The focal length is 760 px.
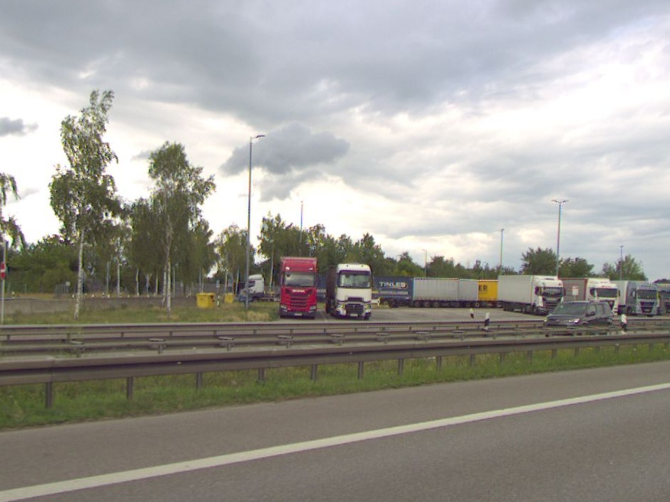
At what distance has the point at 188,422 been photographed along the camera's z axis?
9.04 m

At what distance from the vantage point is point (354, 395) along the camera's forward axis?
12.3 m

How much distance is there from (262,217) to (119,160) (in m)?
41.8

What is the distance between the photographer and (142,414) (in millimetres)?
9623

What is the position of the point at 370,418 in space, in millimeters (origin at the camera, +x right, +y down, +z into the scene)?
(433, 2065, 9853)

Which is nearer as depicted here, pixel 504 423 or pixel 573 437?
pixel 573 437

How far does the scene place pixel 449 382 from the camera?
14.8 meters

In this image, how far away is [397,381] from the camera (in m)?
14.1

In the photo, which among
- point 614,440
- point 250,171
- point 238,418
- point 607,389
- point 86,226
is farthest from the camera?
point 250,171

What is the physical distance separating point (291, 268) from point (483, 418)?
41092 millimetres

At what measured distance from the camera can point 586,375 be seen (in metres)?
16.8

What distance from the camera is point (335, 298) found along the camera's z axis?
5866 centimetres

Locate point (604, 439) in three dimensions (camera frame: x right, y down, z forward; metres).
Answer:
(2.91, 2.01, 8.89)

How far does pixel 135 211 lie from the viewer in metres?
41.1

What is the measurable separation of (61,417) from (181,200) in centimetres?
3178

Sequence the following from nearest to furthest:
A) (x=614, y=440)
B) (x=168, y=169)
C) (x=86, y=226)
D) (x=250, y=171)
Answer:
(x=614, y=440) < (x=86, y=226) < (x=168, y=169) < (x=250, y=171)

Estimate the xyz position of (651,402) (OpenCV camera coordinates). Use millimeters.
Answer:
(4747, 2253, 12478)

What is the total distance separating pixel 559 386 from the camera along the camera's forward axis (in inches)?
567

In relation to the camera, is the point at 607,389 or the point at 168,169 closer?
the point at 607,389

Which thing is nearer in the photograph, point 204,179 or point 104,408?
point 104,408

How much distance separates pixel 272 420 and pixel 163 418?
1.38 metres

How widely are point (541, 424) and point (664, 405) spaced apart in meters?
3.09

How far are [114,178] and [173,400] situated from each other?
28.9 meters
